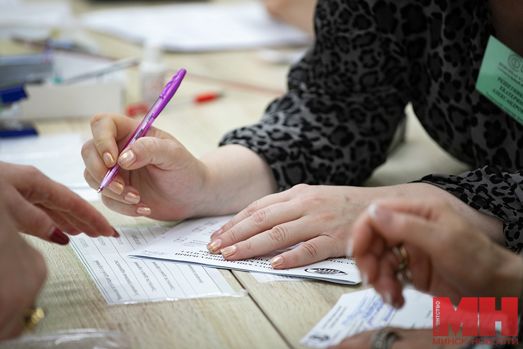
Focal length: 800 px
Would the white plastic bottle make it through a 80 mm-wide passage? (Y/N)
Y.
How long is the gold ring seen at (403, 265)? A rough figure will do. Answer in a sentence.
Taking its longest dimension, the gold ring seen at (403, 265) measures about 26 mm.
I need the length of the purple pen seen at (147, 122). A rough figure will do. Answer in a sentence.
In the real world, the longest dimension of the purple pen seen at (147, 122) is about 125 mm.
